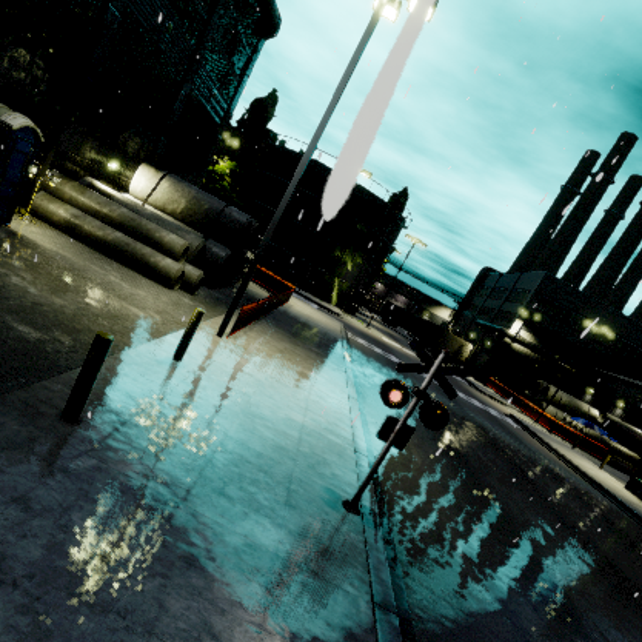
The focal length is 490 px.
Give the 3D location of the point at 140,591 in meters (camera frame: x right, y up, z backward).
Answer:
(-1.53, -2.31, -3.88)

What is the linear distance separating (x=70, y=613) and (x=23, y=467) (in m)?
1.82

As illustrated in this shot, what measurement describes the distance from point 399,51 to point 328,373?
55.3ft

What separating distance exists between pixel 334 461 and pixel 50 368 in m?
5.22

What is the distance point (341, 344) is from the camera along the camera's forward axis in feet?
87.9

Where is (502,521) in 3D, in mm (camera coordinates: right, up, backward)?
(4532, -5055, -12099)

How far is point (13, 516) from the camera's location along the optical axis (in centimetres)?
395

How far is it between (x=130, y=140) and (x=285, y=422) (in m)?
18.7

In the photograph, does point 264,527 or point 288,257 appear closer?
point 264,527

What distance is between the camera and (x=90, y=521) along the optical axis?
4.37m

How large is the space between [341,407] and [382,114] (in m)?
13.3

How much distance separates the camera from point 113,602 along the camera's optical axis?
3634 mm

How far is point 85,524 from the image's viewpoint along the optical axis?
4.31m

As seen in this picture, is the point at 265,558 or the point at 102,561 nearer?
the point at 102,561

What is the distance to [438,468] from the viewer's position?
1369 cm

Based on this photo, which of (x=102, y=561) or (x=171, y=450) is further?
(x=171, y=450)

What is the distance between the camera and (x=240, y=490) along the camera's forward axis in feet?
20.9

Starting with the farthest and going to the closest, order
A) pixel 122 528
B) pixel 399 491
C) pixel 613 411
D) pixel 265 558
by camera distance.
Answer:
pixel 613 411
pixel 399 491
pixel 265 558
pixel 122 528

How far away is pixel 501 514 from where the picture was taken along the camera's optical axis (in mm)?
12545

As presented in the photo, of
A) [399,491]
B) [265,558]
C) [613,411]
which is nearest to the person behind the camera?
[265,558]

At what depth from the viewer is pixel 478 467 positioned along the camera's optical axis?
54.2ft

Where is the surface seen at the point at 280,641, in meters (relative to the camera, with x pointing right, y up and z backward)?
(-0.36, -2.92, -4.16)

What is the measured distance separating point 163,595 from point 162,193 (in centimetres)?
2164
